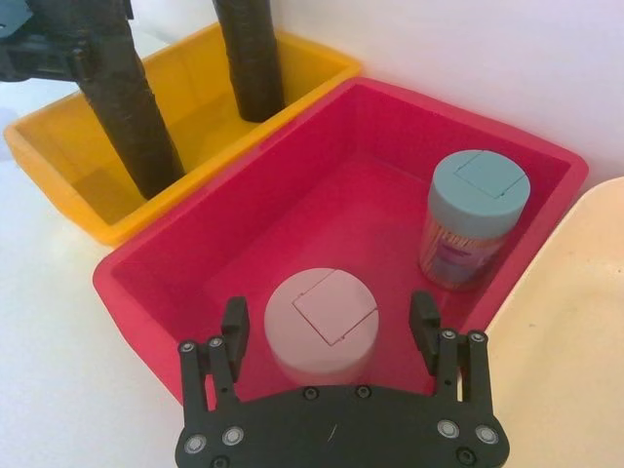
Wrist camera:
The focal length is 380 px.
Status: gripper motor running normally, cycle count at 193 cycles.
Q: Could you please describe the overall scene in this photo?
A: Several colourful plastic bins sit side by side on a white surface. The red bin in the middle holds two containers with round lids, and a black gripper is positioned around the nearer one. Other dark robot parts reach over the yellow bin at the upper left.
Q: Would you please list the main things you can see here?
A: Plastic bins, two lidded containers, a black gripper, dark robot parts
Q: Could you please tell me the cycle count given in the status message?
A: The cycle count is 193 cycles.
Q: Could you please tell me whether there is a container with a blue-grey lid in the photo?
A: Yes, there is a container with a blue-grey lid.
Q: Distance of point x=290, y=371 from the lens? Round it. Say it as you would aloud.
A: Sixteen centimetres
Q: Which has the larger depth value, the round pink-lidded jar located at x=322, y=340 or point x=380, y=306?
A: Point x=380, y=306
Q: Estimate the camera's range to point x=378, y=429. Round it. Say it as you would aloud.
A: Ten centimetres
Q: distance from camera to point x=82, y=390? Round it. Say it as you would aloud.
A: Twenty-four centimetres
